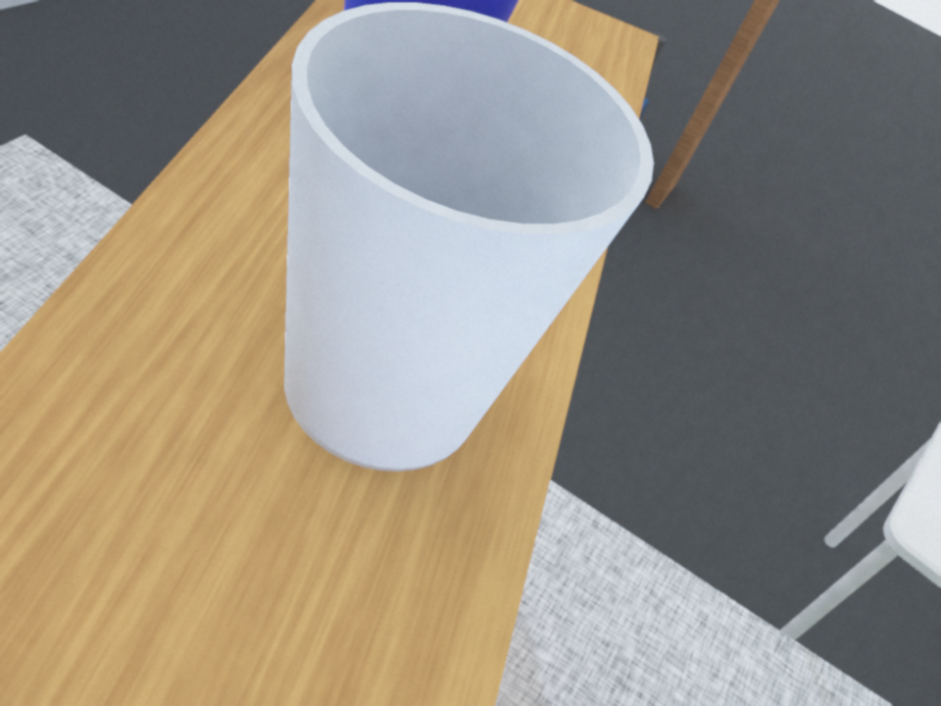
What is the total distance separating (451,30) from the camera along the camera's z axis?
0.767 feet

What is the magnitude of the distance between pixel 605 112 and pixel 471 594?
125 mm

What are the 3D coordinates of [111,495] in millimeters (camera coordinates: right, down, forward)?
(-88, 35, 232)

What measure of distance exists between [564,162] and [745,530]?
1900mm

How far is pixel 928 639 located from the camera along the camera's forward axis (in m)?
1.95

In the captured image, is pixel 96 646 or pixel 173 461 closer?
pixel 96 646

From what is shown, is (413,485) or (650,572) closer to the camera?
(413,485)

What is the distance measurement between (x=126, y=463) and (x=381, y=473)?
0.07 metres

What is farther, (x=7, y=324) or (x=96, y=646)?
(x=7, y=324)

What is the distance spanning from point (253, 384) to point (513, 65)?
11.3cm

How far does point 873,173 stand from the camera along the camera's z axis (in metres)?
3.23

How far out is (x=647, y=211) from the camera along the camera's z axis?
2.69 metres

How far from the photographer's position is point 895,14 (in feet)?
14.06

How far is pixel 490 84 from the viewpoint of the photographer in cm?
24.3

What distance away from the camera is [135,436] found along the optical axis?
245mm

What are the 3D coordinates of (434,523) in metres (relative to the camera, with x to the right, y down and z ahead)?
(-0.010, 0.046, 0.253)

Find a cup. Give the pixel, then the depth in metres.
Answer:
[415, 269], 0.192 metres

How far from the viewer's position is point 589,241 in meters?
0.19
